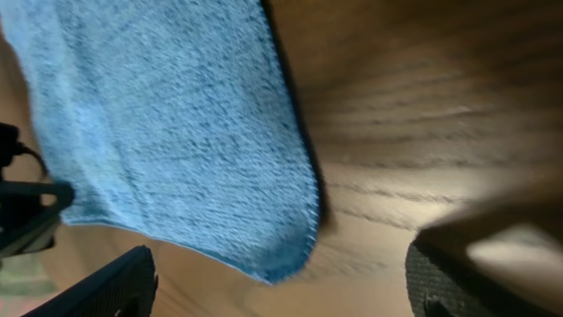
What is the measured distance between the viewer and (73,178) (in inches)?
10.90

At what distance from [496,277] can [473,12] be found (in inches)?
2.60

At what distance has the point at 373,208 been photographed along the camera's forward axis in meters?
0.10

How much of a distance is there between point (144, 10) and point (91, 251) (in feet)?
1.12

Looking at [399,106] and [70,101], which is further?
[70,101]

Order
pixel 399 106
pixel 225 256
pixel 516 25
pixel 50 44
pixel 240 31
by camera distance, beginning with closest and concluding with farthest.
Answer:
pixel 516 25 < pixel 399 106 < pixel 240 31 < pixel 225 256 < pixel 50 44

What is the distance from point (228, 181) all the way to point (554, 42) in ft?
0.38

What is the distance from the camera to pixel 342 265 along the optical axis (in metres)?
0.12

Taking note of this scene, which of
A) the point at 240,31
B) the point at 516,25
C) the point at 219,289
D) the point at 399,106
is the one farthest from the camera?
the point at 219,289

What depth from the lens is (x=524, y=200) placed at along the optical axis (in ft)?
0.24

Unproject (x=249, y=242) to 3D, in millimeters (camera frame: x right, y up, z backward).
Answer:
(-15, -39, -147)

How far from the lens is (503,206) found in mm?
77

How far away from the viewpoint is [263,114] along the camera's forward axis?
0.11m

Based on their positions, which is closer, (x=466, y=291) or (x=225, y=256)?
(x=466, y=291)

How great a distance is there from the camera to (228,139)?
0.430 ft

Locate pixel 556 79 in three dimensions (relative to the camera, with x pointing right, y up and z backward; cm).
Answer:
(5.4, 1.6, -6.3)

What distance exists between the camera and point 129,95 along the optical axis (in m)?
0.17

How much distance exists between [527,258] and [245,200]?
97 millimetres

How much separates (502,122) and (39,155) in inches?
17.65

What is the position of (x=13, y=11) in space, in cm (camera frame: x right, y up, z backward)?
(-21.1, 11.6, -24.1)

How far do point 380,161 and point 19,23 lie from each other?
0.980 feet

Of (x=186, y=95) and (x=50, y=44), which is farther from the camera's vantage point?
(x=50, y=44)

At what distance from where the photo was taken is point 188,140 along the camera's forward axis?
0.493 feet
